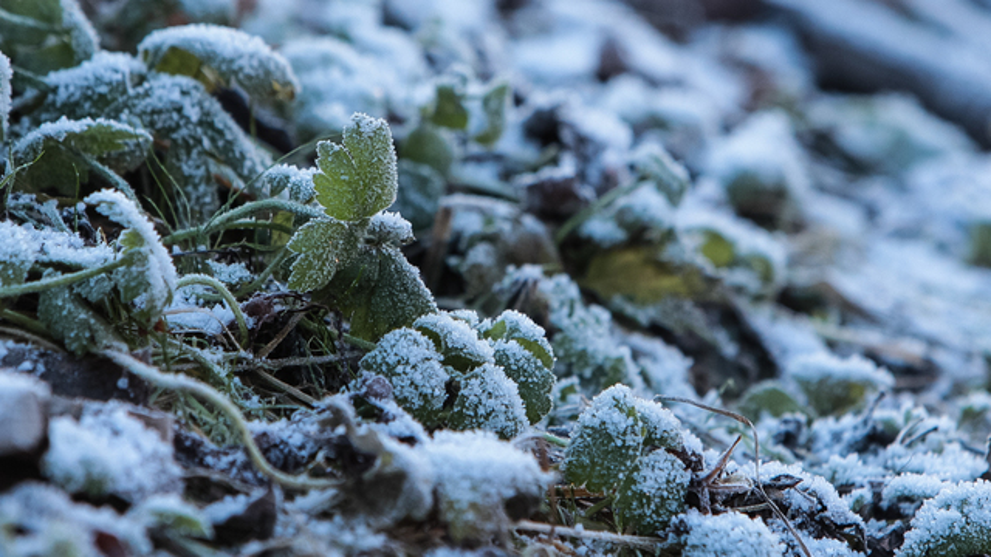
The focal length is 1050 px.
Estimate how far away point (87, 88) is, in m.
0.262
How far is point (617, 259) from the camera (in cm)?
33.2
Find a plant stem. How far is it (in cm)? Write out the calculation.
Position in the image: (225, 407)
Edges: (101, 351), (327, 488)
Apparent size = sqrt((327 - 101)^2 + (488 - 351)^2) = 264 px
Actual size ≈ 4.8 cm
Depth = focal length * actual size / apparent size = 1050 * 4.8 / 264 = 19.1 cm
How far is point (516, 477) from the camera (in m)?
0.191
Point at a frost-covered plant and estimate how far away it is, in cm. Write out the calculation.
Position in the image: (360, 235)
Edges: (352, 118), (372, 338)
Apparent size = sqrt((372 - 352)^2 + (338 - 118)^2) = 221 px
Actual size ≈ 4.7 cm
Depth = focal length * actual size / apparent size = 1050 * 4.7 / 221 = 22.3 cm
